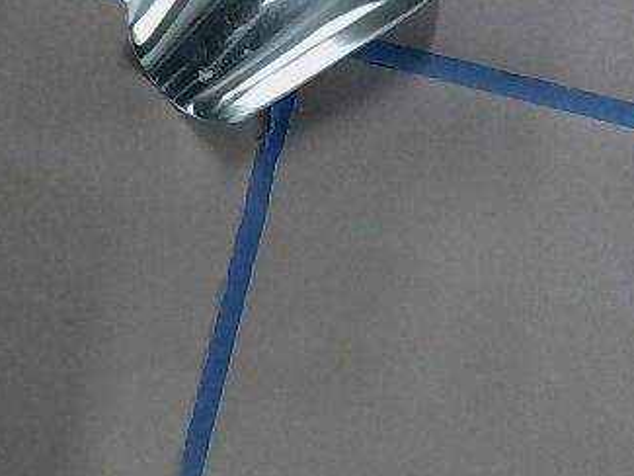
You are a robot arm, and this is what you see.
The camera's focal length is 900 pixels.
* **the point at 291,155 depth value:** 37.3 cm
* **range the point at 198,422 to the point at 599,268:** 17.8 cm
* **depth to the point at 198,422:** 36.8 cm
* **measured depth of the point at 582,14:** 38.7 cm
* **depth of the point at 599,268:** 38.8 cm
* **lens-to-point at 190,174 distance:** 36.8 cm
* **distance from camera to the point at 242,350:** 37.0 cm
